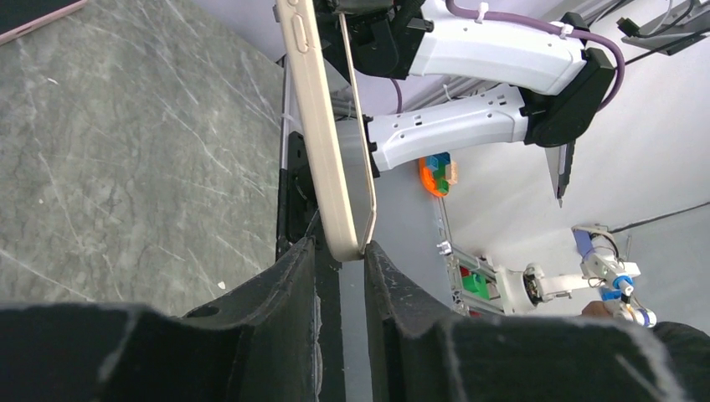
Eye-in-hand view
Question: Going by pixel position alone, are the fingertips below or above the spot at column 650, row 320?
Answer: above

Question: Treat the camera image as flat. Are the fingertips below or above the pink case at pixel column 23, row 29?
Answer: below

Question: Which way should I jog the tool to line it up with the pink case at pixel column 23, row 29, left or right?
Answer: left

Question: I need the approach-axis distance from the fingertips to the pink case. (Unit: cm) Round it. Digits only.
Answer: 26

